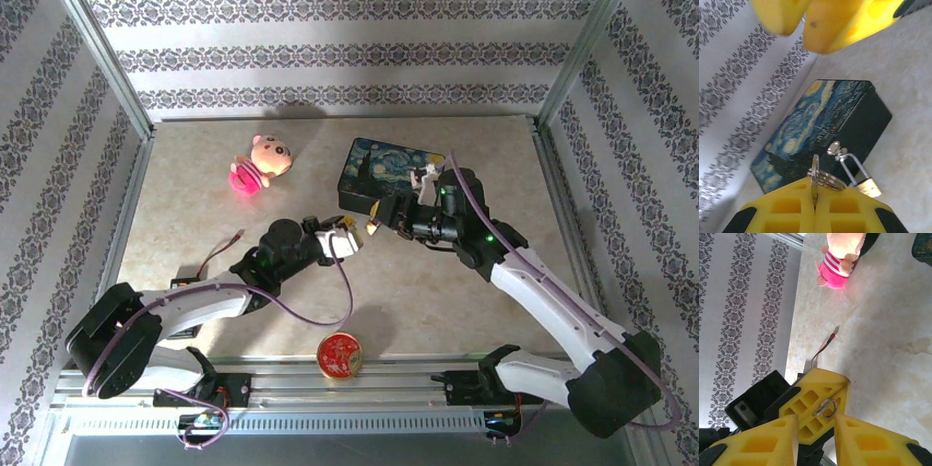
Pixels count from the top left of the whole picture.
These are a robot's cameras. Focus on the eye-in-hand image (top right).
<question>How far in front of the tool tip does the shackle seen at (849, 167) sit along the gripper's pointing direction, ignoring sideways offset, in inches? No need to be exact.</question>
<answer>7 in from the fingertips.</answer>
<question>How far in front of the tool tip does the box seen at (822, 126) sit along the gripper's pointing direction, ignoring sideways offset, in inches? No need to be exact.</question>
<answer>8 in from the fingertips.</answer>
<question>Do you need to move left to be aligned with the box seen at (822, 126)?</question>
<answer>no</answer>
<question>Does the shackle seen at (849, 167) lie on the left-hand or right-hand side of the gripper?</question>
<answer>Right, I think.</answer>
